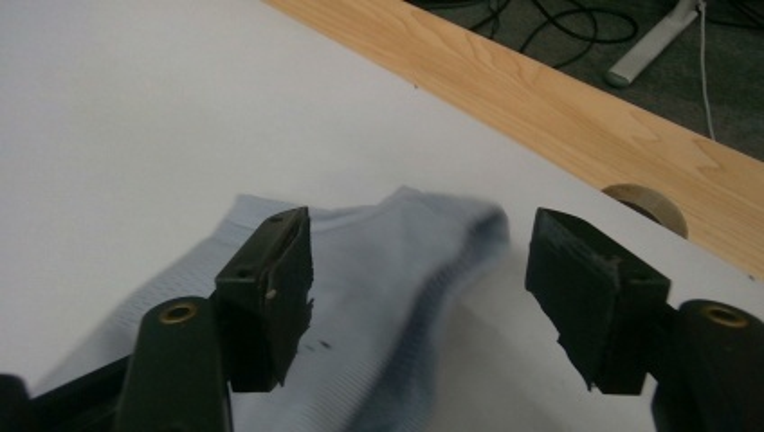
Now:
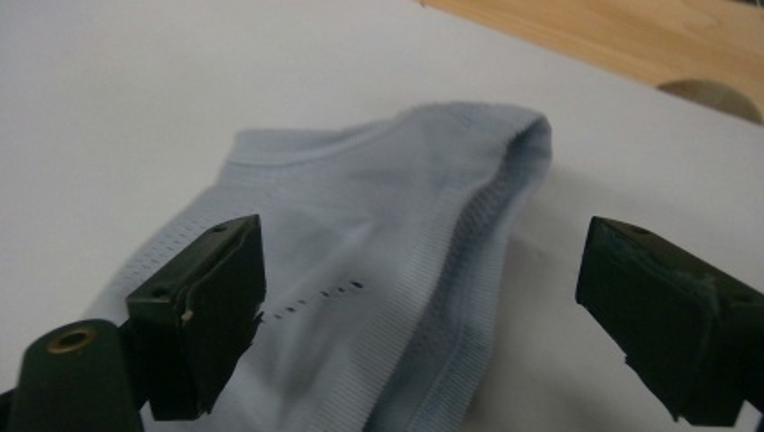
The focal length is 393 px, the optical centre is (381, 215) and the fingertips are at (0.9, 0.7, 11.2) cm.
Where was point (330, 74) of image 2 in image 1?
[324, 143]
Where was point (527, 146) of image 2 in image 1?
[488, 232]
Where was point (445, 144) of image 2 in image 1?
[420, 228]
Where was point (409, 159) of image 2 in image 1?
[386, 236]
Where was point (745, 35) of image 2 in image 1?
[678, 153]
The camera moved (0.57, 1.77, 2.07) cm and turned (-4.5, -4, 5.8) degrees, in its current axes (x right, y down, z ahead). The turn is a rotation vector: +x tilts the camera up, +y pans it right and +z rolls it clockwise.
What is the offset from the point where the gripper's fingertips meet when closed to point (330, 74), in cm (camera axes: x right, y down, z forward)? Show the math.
In image 1: (324, 143)
Lens distortion: small
Without the rotation = (324, 143) rotated by (4.5, 4, -5.8) degrees = (342, 116)
Disparity in y = 116 - 74 = 42 px
Pixels from centre = 116 - 215 = -99 px
Depth = (focal length * move down - pixels from centre * move ahead) / disparity = (393 * 1.77 - (-99) * 2.07) / 42 = (695.61 - (-204.93)) / 42 = 900.54 / 42 = 21.4 cm
Right of the camera = (x - centre x) * depth / focal length = (330 - 381) * 21.4 / 393 = -2.8 cm
Down from the camera = (y - centre y) * depth / focal length = (74 - 215) * 21.4 / 393 = -7.7 cm
From the fingertips = (right, down, depth) - fingertips = (-2.8, -7.7, 21.4) - (0.9, 0.7, 11.2) = (-3.7, -8.4, 10.2) cm
Between the fingers? no
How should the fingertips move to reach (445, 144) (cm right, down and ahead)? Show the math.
In image 1: (420, 228)
Lens distortion: small
Without the rotation = (420, 228) rotated by (4.5, 4, -5.8) degrees = (448, 192)
Disparity in y = 192 - 144 = 48 px
Pixels from centre = 192 - 215 = -23 px
Depth = (focal length * move down - pixels from centre * move ahead) / disparity = (393 * 1.77 - (-23) * 2.07) / 48 = (695.61 - (-47.61)) / 48 = 743.22 / 48 = 15.5 cm
Right of the camera = (x - centre x) * depth / focal length = (445 - 381) * 15.5 / 393 = 2.5 cm
Down from the camera = (y - centre y) * depth / focal length = (144 - 215) * 15.5 / 393 = -2.8 cm
From the fingertips = (right, down, depth) - fingertips = (2.5, -2.8, 15.5) - (0.9, 0.7, 11.2) = (1.6, -3.5, 4.3) cm
Between the fingers? no
